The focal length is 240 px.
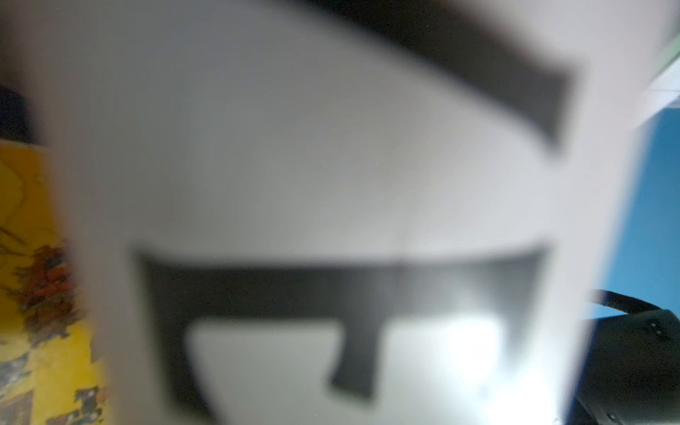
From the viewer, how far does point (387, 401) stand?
6.1cm

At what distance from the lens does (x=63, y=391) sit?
0.092 m

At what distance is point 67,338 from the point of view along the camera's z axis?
0.090 metres

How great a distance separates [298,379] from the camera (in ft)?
0.224

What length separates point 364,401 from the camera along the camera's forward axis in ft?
0.254

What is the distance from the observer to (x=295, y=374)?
7.0 centimetres

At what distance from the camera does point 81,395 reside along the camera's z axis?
0.317ft
